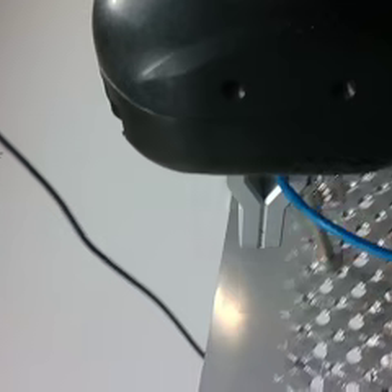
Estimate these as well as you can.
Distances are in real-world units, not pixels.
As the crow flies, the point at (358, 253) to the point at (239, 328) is 4 inches.
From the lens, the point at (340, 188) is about 13 inches away.
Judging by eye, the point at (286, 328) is 12 inches from the camera.
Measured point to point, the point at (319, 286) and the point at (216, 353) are 3 inches apart.
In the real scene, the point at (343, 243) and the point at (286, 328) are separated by 3 inches, point to point.
